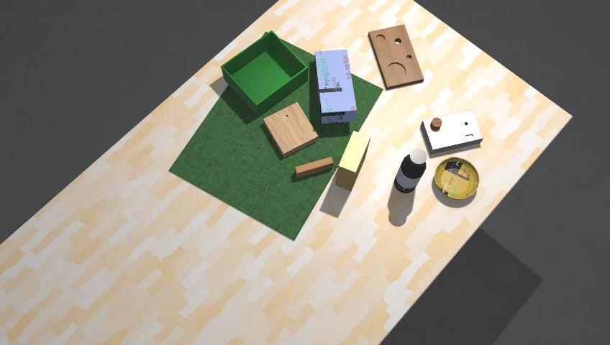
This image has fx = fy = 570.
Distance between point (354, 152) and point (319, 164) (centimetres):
10 centimetres
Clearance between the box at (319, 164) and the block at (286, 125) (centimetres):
4 centimetres
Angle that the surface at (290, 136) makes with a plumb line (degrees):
90 deg
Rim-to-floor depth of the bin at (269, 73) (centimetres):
5 centimetres
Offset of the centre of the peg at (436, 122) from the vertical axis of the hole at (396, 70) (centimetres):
15 centimetres
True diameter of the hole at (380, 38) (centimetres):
2 centimetres
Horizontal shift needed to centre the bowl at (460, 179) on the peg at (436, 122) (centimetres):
12 centimetres
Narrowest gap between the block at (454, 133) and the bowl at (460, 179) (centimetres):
2 centimetres
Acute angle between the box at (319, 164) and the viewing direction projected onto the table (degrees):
73 deg
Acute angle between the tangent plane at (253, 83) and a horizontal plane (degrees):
0 deg
